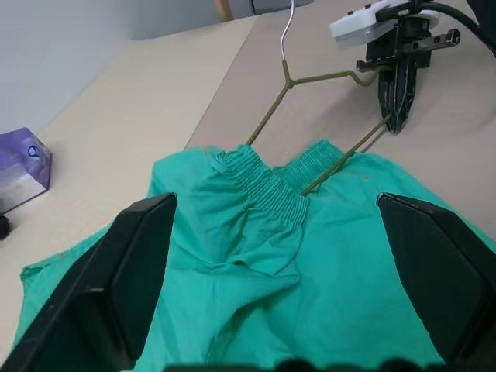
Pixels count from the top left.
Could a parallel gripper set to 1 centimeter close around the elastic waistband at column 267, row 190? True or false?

false

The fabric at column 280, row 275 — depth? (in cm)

approx. 23.6 centimeters

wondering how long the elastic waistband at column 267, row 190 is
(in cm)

approx. 8.8 centimeters

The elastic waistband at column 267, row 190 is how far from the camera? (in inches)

approx. 10.4 inches

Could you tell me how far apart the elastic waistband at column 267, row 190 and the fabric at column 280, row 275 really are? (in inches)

approx. 2.9 inches

